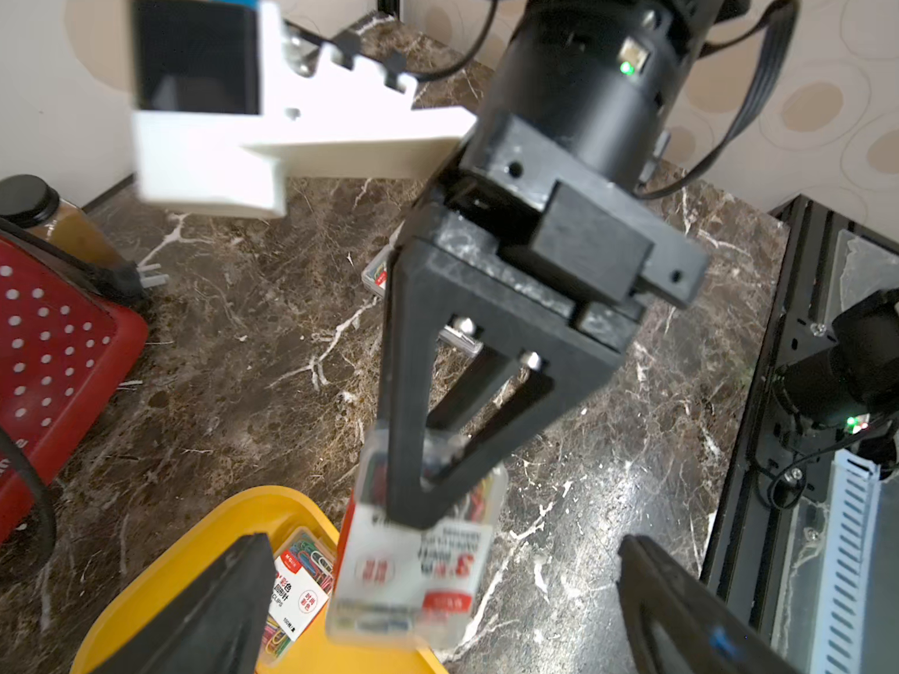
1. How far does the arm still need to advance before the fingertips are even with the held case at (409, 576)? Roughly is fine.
2 cm
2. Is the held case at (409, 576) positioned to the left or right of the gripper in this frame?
left
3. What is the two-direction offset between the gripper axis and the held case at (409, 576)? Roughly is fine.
1 cm to the left / 4 cm down
